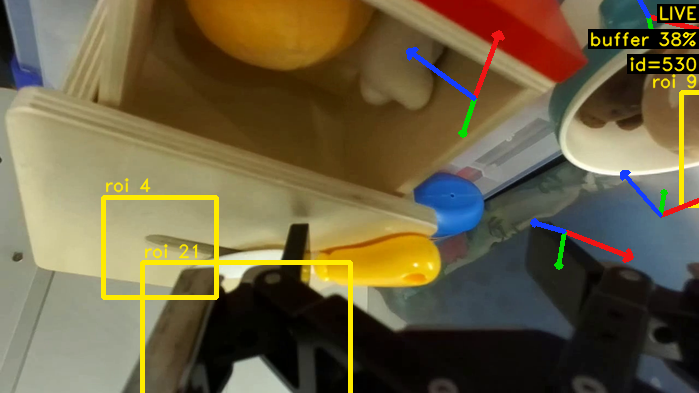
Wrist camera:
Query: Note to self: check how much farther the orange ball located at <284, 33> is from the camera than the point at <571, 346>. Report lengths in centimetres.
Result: That's about 4.7 cm.
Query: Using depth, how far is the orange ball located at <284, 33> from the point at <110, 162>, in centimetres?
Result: Around 6.7 cm.
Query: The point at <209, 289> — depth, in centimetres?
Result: I'd say 10.7 cm.
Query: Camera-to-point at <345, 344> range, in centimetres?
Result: The camera is 8.2 cm from the point at <345, 344>.
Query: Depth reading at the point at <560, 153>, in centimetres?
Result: The camera is 33.5 cm from the point at <560, 153>.
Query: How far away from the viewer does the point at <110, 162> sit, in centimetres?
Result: Looks like 12.5 cm.
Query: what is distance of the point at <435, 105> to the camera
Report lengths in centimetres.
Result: Depth: 15.2 cm.
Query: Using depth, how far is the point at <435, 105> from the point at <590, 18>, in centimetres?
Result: It's about 8.8 cm.
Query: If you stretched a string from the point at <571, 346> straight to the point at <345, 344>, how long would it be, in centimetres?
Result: 4.4 cm
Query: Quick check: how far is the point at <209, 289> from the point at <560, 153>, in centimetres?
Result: Looks like 31.8 cm.
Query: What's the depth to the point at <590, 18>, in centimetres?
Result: The camera is 17.5 cm from the point at <590, 18>.
